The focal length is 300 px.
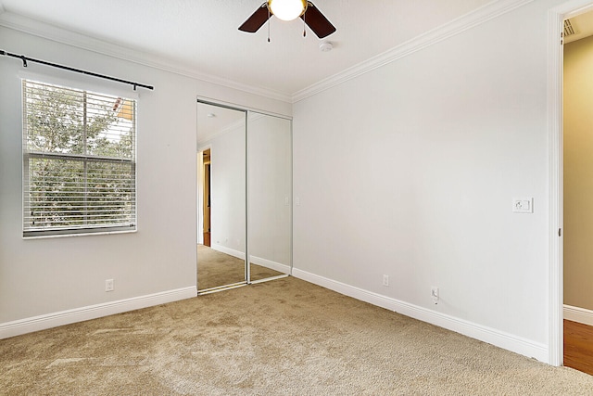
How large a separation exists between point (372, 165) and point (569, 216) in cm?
192

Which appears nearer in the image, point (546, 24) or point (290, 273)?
point (546, 24)

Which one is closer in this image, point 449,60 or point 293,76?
point 449,60

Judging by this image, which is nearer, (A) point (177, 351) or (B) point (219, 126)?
(A) point (177, 351)

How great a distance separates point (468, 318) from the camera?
260cm

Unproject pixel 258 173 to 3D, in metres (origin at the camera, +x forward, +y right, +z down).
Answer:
(4.30, -0.54, -0.34)

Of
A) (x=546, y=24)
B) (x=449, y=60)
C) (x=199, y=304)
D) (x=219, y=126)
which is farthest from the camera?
(x=219, y=126)

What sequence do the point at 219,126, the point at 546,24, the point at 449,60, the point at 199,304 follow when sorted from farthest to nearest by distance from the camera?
the point at 219,126
the point at 199,304
the point at 449,60
the point at 546,24

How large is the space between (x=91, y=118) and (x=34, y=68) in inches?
21.8

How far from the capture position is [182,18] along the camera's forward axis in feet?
8.36

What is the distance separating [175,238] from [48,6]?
7.63ft

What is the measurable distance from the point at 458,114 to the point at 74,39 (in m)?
3.56

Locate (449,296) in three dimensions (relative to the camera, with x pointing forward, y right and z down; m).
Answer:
(2.72, 1.37, 0.88)

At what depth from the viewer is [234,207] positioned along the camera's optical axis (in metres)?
4.14

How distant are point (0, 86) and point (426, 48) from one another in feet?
12.3

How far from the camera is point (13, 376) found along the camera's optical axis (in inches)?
78.8

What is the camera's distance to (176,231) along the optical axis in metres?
3.49

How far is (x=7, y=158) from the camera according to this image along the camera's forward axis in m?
2.56

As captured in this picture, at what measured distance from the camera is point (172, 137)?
347 centimetres

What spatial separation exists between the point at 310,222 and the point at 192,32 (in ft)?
8.63

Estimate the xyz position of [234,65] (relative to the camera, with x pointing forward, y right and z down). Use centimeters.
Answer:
(347, -70, -151)

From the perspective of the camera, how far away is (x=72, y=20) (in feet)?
8.57

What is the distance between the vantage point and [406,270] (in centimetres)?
307
